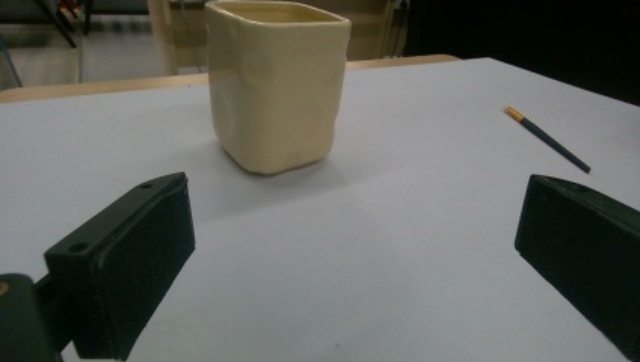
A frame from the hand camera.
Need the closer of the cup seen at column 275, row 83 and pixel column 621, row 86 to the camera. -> The cup seen at column 275, row 83
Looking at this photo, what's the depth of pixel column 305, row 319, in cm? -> 16.3 cm
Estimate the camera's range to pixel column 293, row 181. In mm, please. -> 256 mm
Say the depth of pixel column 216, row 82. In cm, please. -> 23.8 cm
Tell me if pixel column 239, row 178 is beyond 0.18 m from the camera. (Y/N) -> Y
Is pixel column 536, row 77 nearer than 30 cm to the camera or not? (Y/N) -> N
